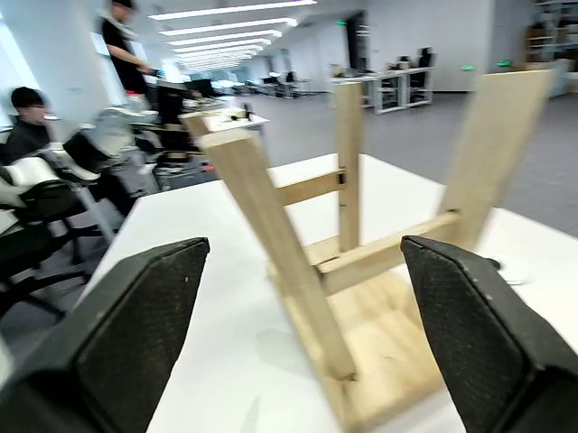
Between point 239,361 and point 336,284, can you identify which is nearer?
point 336,284

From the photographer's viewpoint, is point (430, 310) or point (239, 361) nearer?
point (430, 310)

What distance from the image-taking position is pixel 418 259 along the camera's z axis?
89 millimetres

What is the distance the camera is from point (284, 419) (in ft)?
0.764

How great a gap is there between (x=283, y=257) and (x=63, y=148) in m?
0.429

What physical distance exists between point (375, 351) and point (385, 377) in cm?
2.7

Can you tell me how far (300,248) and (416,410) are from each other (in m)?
0.171

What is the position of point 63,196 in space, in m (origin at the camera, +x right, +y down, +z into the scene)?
(-0.338, -0.049, 0.395)

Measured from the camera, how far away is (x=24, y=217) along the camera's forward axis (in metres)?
0.382

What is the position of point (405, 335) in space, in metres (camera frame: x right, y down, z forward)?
(0.106, 0.104, 0.272)

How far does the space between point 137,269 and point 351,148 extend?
0.809ft

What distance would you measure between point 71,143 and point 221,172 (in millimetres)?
404

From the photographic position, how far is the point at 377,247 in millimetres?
193

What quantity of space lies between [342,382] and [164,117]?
399 mm

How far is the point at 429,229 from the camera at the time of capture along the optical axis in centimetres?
20.0

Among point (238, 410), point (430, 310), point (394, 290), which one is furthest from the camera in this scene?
point (394, 290)

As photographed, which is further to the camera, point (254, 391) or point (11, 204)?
point (11, 204)

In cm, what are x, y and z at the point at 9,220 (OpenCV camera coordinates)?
(-39.7, -1.3, 37.3)

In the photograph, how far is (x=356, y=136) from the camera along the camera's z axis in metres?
0.270

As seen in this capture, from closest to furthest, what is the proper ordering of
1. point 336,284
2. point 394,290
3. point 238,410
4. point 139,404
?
point 139,404
point 336,284
point 238,410
point 394,290

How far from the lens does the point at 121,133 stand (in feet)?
1.297

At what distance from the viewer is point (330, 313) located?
195 millimetres

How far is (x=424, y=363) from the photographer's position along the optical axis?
0.243 meters
